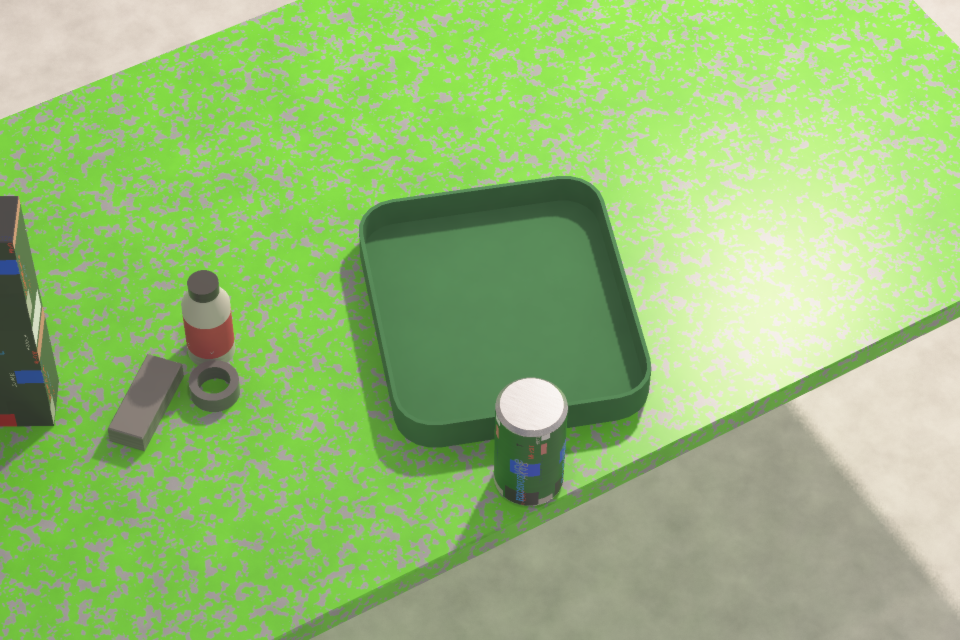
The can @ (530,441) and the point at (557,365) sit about 20cm from each other.
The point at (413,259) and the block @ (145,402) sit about 32cm from each other.
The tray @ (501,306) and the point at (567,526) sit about 67cm from each other.
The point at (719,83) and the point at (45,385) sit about 81cm from each other.
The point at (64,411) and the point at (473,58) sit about 62cm from each other.
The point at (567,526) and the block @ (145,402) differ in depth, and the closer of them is the block @ (145,402).
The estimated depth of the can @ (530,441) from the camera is 219cm.
